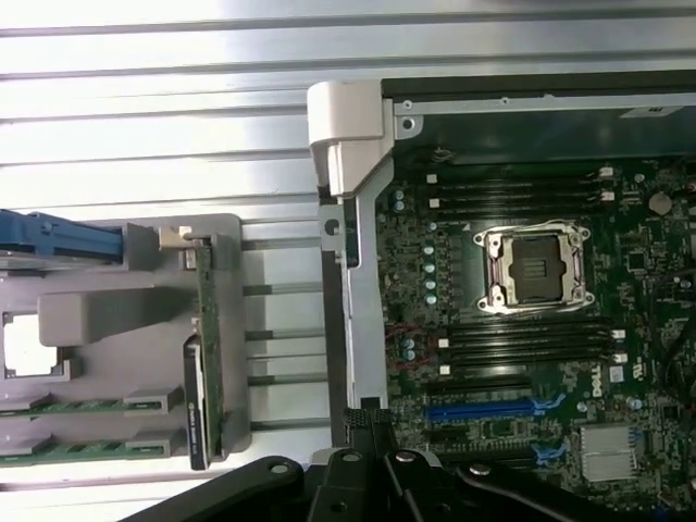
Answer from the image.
**Looking at this photo, what's the depth of the surface at (27, 91)? Report lengths in cm.**
Depth: 37.8 cm.

**How far is the CPU socket @ (538, 266) to the surface at (609, 500)? Report lengths in cm.**
I get 21.1 cm.

**How far does the surface at (202, 281) lie from the point of view of this shot? Report lengths in cm.**
Maybe 30.2 cm.

